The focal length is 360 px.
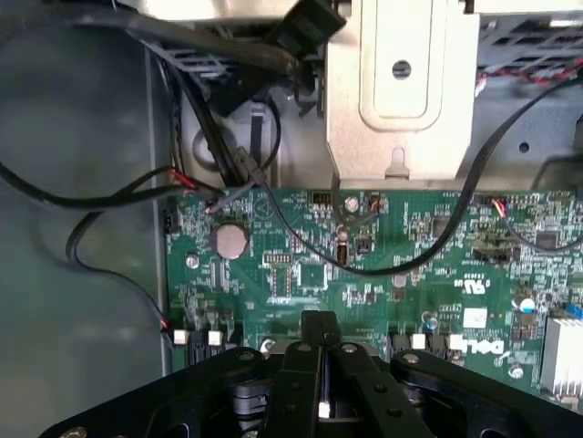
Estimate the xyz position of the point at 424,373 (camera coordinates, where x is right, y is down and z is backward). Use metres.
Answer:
(0.036, 0.040, -0.096)

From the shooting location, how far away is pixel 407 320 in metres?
0.215

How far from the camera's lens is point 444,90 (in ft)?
0.384

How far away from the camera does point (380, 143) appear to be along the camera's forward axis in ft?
0.397

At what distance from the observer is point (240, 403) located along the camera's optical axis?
0.321ft

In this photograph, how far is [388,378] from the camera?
0.293 ft

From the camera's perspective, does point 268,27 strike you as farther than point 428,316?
No

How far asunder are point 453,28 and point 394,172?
0.160ft

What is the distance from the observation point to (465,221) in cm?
20.5

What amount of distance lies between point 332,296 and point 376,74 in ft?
0.446

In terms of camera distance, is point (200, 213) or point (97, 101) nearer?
point (97, 101)

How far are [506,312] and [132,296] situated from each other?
0.212m

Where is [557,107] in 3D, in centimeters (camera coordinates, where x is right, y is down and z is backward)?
(15.4, -6.7, -20.5)

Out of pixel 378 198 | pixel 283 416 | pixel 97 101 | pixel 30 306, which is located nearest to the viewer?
pixel 283 416

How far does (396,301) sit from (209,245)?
116 millimetres

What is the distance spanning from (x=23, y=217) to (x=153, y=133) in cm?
10.2

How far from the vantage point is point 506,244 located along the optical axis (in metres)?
0.205

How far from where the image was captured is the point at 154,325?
210 millimetres

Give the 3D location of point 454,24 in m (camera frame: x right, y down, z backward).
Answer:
(0.052, -0.064, -0.114)

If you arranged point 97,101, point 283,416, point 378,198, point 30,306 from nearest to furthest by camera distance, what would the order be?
point 283,416 < point 30,306 < point 97,101 < point 378,198

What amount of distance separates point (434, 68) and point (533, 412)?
0.100m

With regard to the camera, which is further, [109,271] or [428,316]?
[428,316]

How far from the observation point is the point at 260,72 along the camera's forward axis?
6.18 inches
